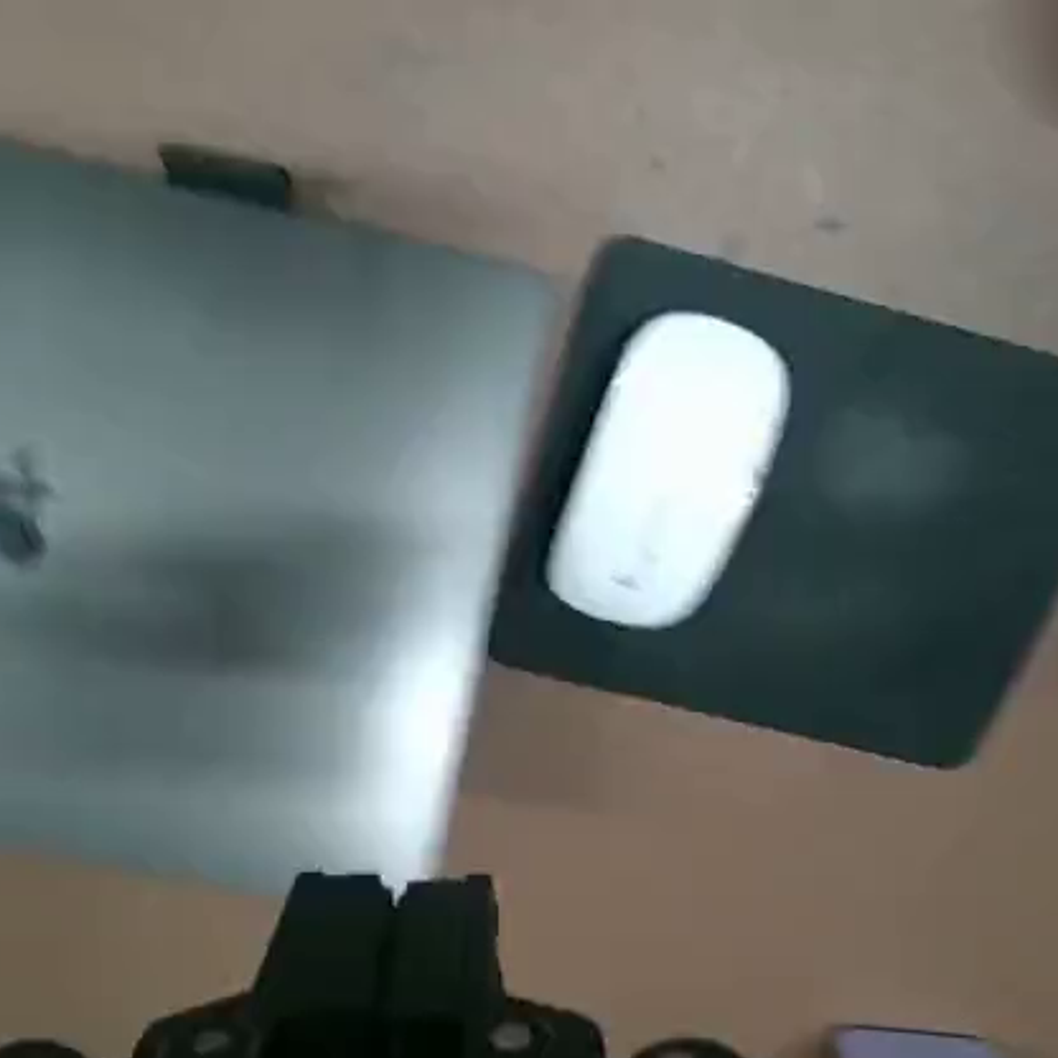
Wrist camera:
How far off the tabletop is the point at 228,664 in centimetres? Its height is 7.2 centimeters.
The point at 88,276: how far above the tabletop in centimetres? Its height is 3.7 centimeters.
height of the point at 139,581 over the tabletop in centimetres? It's 6.6 centimeters up.
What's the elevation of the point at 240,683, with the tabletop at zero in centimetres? Its height is 7.4 centimeters.
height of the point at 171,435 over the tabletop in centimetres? It's 5.1 centimeters up.
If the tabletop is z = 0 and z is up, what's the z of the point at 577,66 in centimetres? It's 0.0 centimeters up.
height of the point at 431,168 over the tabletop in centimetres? It's 0.0 centimeters up.
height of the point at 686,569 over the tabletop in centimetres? Its height is 2.4 centimeters.
